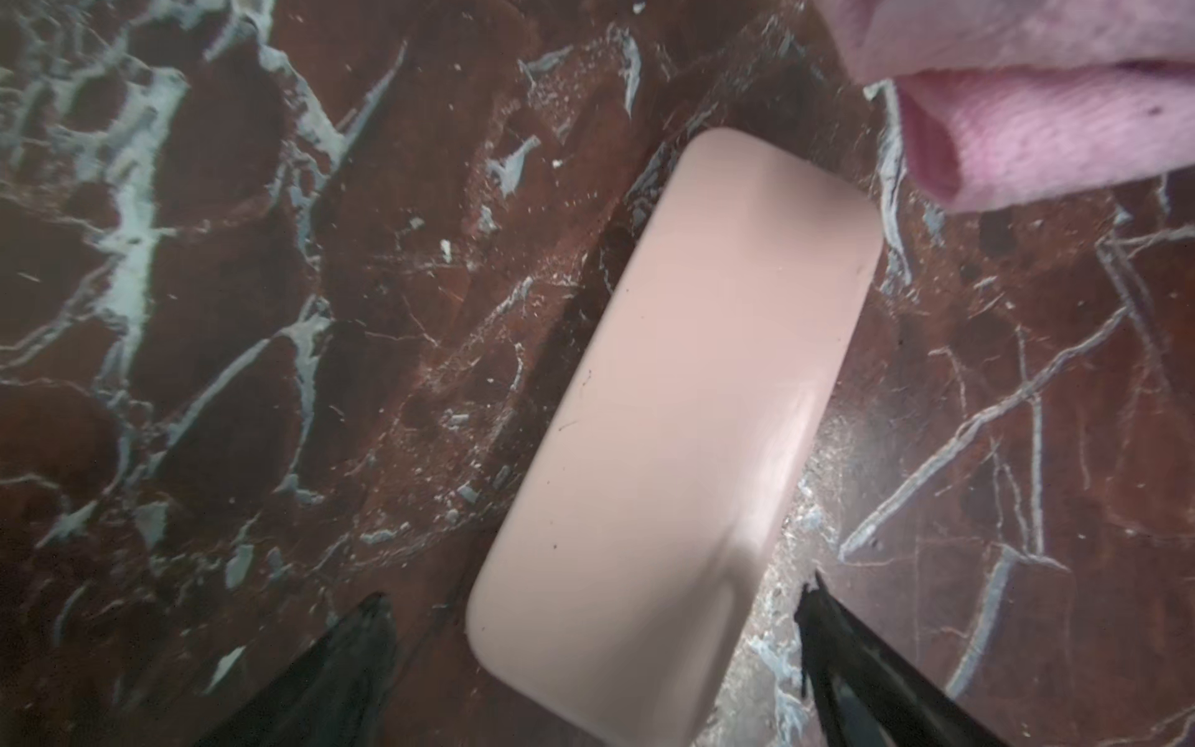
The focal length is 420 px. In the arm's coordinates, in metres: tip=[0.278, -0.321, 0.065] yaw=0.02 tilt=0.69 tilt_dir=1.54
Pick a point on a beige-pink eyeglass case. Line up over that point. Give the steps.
Beige-pink eyeglass case: pixel (620, 577)
Spot straight below the gripper: (595, 591)
Gap right in the image ≈ 0.006 m
Gap up in the image ≈ 0.003 m
Image right, in the arm's axes = (cos(yaw), sin(yaw)) = (cos(0.02), sin(0.02)) = (1.000, 0.020)
Image up, in the arm's axes = (-sin(yaw), cos(yaw)) = (-0.020, 1.000)
Move = gap right × image right + gap up × image up = 0.006 × (1.000, 0.020) + 0.003 × (-0.020, 1.000) = (0.006, 0.003) m
Target = tip + move = (0.278, -0.321) + (0.006, 0.003) = (0.284, -0.318) m
Distance to move = √(0.006² + 0.003²) = 0.007 m
Lined up to begin with (within 0.02 m)? 0.007 < 0.02, so yes
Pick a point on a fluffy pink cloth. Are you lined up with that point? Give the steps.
Fluffy pink cloth: pixel (1030, 117)
Spot straight below the gripper: (595, 591)
Gap right in the image ≈ 0.080 m
Gap up in the image ≈ 0.087 m
Image right, in the arm's axes = (cos(yaw), sin(yaw)) = (cos(0.02), sin(0.02)) = (1.000, 0.020)
Image up, in the arm's axes = (-sin(yaw), cos(yaw)) = (-0.020, 1.000)
Move = gap right × image right + gap up × image up = 0.080 × (1.000, 0.020) + 0.087 × (-0.020, 1.000) = (0.078, 0.089) m
Target = tip + move = (0.278, -0.321) + (0.078, 0.089) = (0.356, -0.232) m
Distance to move = √(0.078² + 0.089²) = 0.118 m
Lined up (within 0.02 m)? 0.118 ≥ 0.02, so no
